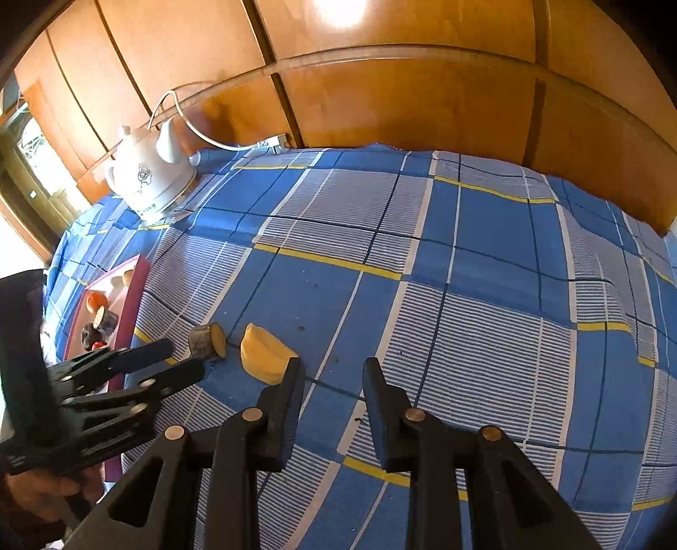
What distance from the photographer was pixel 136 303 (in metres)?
0.262

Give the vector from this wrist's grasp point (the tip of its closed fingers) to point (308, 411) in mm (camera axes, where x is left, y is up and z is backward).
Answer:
(19, -50, -52)

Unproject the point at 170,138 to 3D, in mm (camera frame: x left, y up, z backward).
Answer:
(271, 264, -313)

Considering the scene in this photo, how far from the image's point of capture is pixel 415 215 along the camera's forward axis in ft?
0.845

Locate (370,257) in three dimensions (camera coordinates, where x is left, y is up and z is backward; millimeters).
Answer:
(-35, 36, -242)

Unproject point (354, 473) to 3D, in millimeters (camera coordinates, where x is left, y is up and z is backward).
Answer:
(-15, -123, -149)

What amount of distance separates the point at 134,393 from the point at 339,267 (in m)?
0.198

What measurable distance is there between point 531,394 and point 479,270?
11.8 cm

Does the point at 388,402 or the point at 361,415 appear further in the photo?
the point at 361,415

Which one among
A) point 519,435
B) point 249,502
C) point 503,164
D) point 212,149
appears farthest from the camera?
point 212,149

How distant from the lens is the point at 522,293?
0.188 meters

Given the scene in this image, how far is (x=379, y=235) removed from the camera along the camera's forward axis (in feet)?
0.833

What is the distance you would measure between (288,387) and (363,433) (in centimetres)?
9.9

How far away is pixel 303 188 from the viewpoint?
0.324m

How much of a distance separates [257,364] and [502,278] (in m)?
0.222

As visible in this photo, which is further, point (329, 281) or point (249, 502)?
point (329, 281)

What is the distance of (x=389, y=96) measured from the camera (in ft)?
0.927

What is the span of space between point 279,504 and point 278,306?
171 mm

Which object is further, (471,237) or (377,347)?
(471,237)

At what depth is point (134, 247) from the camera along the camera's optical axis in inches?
14.38

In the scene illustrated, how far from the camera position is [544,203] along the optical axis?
222 mm

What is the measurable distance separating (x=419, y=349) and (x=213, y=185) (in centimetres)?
42.1

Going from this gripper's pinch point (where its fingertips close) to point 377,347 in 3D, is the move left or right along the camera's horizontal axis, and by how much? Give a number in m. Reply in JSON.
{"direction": "right", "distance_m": 0.033}

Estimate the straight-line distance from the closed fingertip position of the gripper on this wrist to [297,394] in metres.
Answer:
0.034

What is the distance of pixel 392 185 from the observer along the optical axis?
11.41 inches

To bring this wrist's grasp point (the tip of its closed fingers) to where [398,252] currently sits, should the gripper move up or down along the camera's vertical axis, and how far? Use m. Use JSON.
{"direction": "up", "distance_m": 0.078}

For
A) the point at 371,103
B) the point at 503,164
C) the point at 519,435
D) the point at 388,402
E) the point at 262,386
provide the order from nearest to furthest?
the point at 388,402 → the point at 519,435 → the point at 262,386 → the point at 503,164 → the point at 371,103
